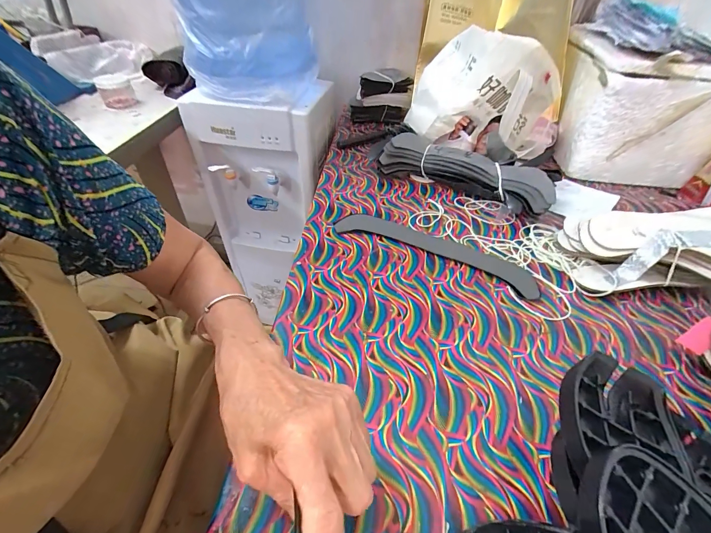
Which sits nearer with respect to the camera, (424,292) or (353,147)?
(424,292)

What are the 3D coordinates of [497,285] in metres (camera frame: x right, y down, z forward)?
(0.194, 0.026, 0.442)

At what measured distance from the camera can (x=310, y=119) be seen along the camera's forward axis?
67.5 cm

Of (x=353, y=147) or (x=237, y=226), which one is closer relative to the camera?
(x=353, y=147)

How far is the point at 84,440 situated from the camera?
22.3 centimetres

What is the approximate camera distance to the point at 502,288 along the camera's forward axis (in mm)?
439

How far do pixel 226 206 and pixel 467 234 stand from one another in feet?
2.07

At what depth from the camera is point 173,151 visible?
3.649 ft

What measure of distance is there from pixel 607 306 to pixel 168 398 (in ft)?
1.83

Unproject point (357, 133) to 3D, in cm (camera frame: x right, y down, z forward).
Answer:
(0.6, -34.1, 82.4)

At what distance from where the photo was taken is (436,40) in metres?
0.90

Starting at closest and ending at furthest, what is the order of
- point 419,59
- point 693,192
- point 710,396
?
point 710,396 < point 693,192 < point 419,59

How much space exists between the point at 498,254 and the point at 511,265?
27mm

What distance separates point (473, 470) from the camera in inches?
11.07

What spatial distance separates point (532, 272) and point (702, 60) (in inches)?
20.48

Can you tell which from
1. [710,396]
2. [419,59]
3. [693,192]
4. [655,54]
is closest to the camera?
[710,396]

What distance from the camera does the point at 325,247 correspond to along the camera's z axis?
485 mm

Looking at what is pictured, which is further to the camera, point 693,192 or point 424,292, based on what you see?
point 693,192

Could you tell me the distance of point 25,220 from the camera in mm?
213

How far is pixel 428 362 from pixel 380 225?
238 mm

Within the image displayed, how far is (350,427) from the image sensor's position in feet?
0.68

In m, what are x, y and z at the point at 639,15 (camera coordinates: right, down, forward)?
(0.551, -0.487, 0.627)

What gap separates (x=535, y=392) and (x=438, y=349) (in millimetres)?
104
